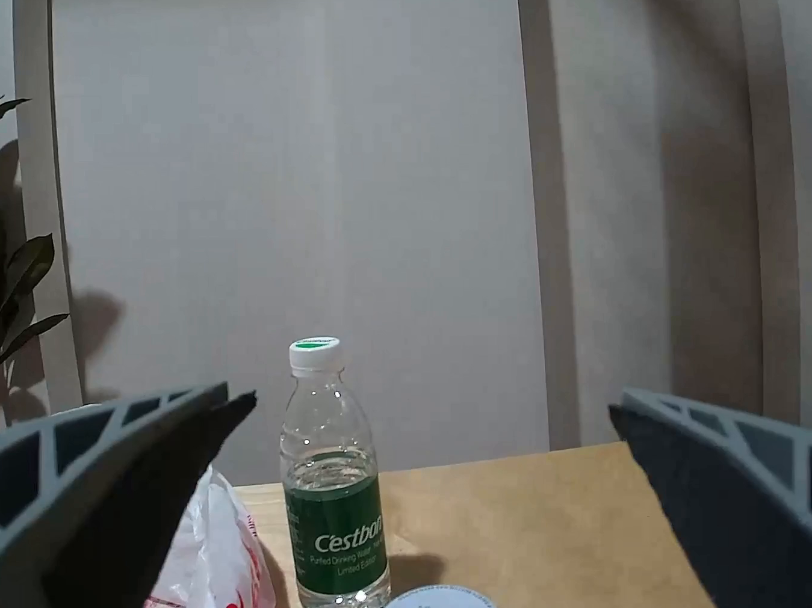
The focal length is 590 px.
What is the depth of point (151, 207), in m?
1.603
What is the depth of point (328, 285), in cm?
165.8
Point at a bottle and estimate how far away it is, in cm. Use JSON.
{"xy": [325, 434], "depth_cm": 35.3}
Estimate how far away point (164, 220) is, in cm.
160.8
